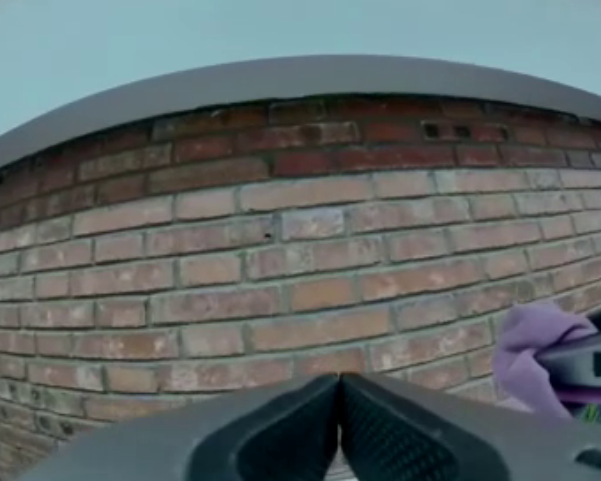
**What's the distance from my viewpoint to the spot at 170,343? Answer in millimeters.**
~424 mm

**Compute the depth of the spot at 467,184 in camera coordinates. Answer in millimeters.**
~458 mm

**how far away is the spot at 96,294 from the camera in this shot
Answer in millimeters.**
~446 mm

**Can you tell how far the spot at 326,15 is from the camera? Answer in millimeters.**
~371 mm

